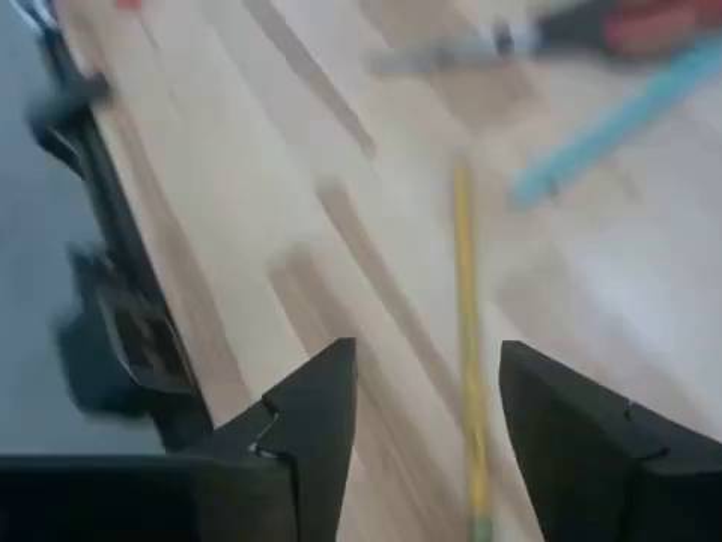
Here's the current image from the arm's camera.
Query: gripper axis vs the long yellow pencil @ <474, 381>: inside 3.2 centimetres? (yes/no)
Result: no
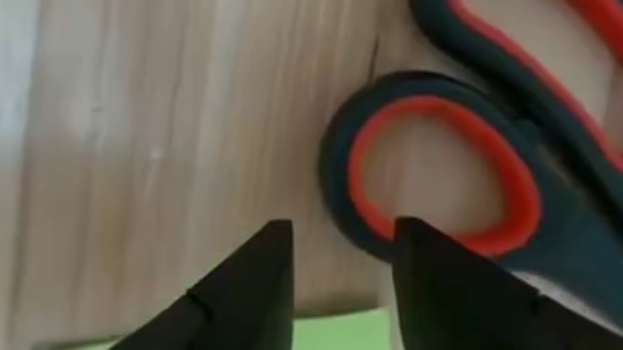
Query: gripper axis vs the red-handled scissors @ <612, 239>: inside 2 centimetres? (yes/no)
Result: no
